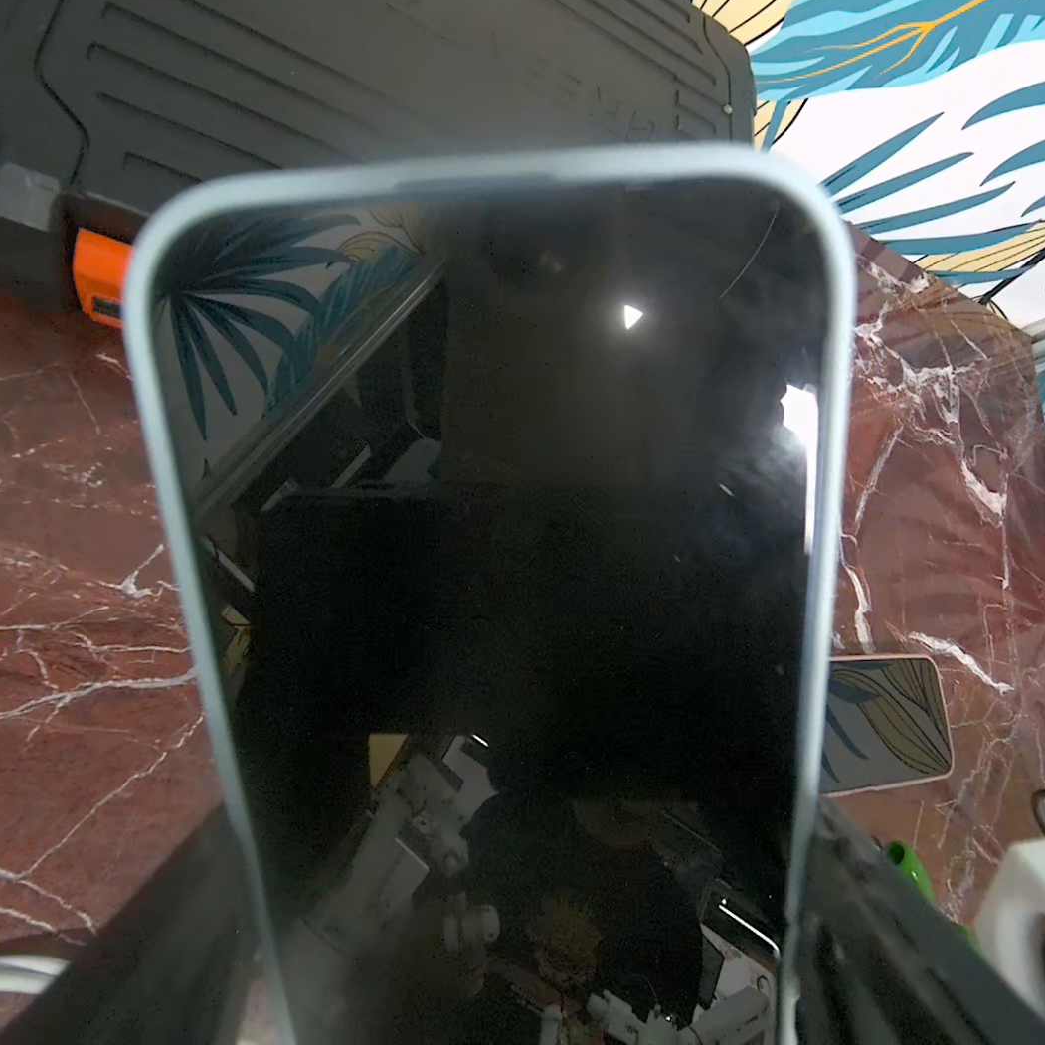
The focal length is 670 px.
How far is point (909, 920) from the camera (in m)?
0.07
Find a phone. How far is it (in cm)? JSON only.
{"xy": [398, 450], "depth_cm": 7.6}
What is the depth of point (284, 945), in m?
0.09
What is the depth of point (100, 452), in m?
0.27
